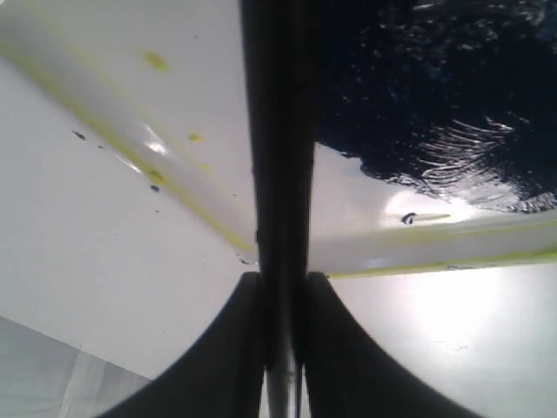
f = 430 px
In this image, the depth of the tray seen at (130,149) is roughly 0.162 m.
Looking through the camera, the wet paint puddle seen at (452,87) is about 0.118 m away.
Of the point at (40,43) and the point at (80,271), the lower depth value goes to the point at (40,43).
Measured in 3D, the distance from the wet paint puddle seen at (452,87) to the tray seen at (130,149) is 0.113 m.
Between the point at (80,271) and the point at (227,366), the distance is 0.275 m.
Behind the point at (106,318), at a greater camera distance, sits the point at (81,380), by 0.199 m.
The depth of the point at (227,366) is 0.074 m.
